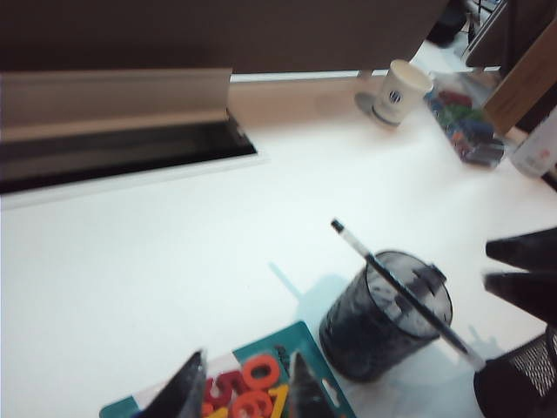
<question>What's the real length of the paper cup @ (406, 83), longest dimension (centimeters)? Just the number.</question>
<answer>9.6</answer>
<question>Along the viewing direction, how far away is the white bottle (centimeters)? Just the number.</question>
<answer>69.0</answer>
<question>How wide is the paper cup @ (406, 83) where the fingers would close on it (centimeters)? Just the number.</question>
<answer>5.9</answer>
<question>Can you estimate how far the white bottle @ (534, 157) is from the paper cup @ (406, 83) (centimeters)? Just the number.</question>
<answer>29.0</answer>
